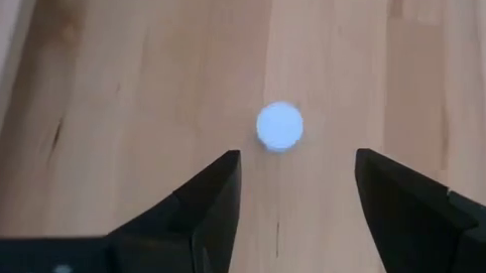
the round white cap real width (centimeters) = 3
the round white cap camera range (centimeters) = 19
